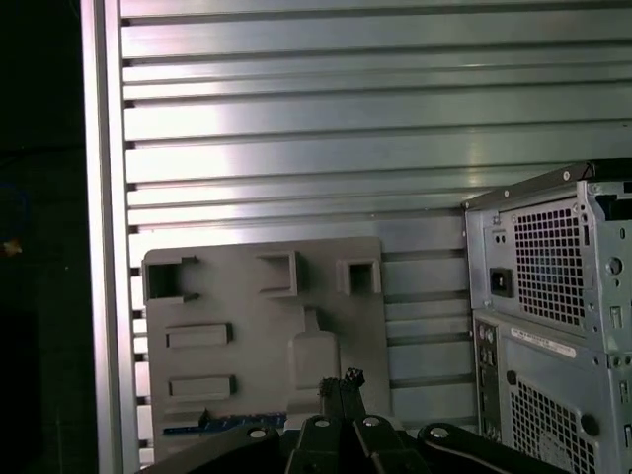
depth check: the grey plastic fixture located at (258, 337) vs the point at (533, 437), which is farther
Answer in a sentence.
Between the grey plastic fixture located at (258, 337) and the point at (533, 437), the more distant from the lens is the grey plastic fixture located at (258, 337).
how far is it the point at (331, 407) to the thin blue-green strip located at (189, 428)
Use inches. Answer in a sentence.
The direct distance between the point at (331, 407) and the thin blue-green strip located at (189, 428) works out to 9.7 in.
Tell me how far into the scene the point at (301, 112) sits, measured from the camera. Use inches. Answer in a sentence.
The camera sees the point at (301, 112) at a depth of 14.6 in.
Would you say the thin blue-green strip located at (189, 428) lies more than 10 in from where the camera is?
Yes
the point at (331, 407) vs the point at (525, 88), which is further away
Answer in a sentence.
Between the point at (331, 407) and the point at (525, 88), the object deeper in the scene is the point at (525, 88).
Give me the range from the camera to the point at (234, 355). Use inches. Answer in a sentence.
The point at (234, 355) has a depth from the camera of 14.0 in.
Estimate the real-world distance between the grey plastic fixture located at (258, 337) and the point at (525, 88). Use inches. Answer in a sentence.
The point at (525, 88) lies at a distance from the grey plastic fixture located at (258, 337) of about 13.8 in.
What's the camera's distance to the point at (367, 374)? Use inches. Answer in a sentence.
In this image, the depth of the point at (367, 374) is roughly 14.2 in.
